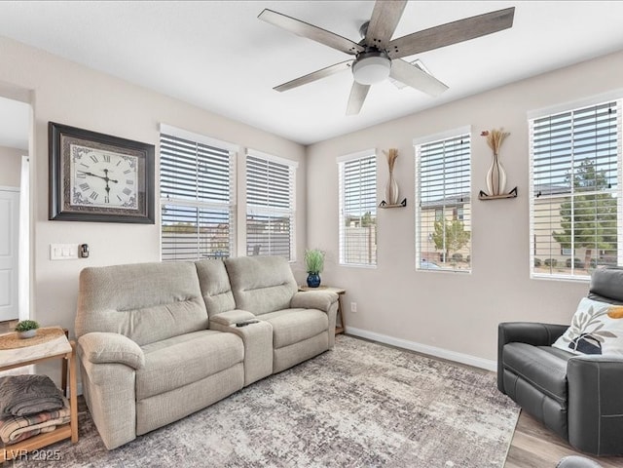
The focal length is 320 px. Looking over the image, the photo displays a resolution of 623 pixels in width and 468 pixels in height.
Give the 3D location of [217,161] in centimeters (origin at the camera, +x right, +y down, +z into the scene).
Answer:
(-109, -84, 367)

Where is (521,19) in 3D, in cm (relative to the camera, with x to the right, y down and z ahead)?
(137, -139, 205)

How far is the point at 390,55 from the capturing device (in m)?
1.94

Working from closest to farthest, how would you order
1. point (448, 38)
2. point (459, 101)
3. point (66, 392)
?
1. point (448, 38)
2. point (66, 392)
3. point (459, 101)

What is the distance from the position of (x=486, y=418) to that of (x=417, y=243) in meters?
1.81

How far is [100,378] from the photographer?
183 centimetres

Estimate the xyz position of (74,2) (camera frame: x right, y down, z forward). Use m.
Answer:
(-1.43, -1.40, 1.91)

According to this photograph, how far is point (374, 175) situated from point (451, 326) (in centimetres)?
196

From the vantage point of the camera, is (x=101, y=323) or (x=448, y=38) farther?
(x=101, y=323)

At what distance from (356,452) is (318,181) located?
3.44 metres

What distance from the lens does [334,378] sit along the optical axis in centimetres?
287

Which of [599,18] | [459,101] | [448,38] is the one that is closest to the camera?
[448,38]

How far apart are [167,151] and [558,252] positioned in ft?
12.3

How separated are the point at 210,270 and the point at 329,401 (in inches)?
63.4

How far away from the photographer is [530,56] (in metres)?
2.47

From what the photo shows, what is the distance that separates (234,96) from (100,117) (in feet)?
3.90

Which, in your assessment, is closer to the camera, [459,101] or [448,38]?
[448,38]

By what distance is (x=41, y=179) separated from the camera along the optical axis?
242 centimetres

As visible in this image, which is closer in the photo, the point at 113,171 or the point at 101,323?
the point at 101,323

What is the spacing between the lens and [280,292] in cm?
364

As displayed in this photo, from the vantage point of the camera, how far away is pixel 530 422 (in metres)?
2.16

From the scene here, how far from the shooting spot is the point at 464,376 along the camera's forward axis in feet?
9.49

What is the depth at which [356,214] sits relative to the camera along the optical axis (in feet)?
13.8
